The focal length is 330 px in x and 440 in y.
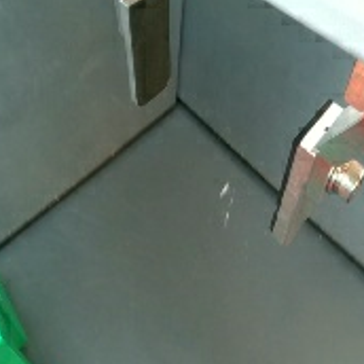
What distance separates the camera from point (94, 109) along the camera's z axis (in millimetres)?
387

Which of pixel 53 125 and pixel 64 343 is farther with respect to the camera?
pixel 53 125

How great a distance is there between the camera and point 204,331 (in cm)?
29.4

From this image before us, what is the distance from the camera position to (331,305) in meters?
0.305

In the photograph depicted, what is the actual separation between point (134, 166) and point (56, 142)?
89 mm

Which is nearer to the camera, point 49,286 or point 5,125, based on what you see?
point 49,286

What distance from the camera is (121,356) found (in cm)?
28.4

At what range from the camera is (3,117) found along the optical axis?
0.339 metres

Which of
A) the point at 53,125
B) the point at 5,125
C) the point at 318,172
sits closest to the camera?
the point at 318,172

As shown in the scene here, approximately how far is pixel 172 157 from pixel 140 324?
16.3 centimetres

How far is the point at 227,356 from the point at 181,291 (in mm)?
64

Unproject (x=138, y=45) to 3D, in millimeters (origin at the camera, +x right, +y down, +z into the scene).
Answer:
(-21, -50, 166)

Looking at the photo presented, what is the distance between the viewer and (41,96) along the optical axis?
1.174 feet

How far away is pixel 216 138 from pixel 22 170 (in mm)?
225

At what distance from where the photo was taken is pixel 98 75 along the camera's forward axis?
38.9 cm

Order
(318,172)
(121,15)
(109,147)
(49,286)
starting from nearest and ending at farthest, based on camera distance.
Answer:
(318,172), (121,15), (49,286), (109,147)

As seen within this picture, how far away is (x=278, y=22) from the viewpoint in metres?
0.345

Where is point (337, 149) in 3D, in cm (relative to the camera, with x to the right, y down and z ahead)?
(4.9, -0.8, 10.3)

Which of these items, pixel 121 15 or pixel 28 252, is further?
pixel 28 252

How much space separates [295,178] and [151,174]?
283 mm

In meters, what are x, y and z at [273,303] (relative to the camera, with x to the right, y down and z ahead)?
(0.087, 0.087, 0.307)

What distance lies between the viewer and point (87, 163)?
0.381 meters

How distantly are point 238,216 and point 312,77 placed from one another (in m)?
0.129
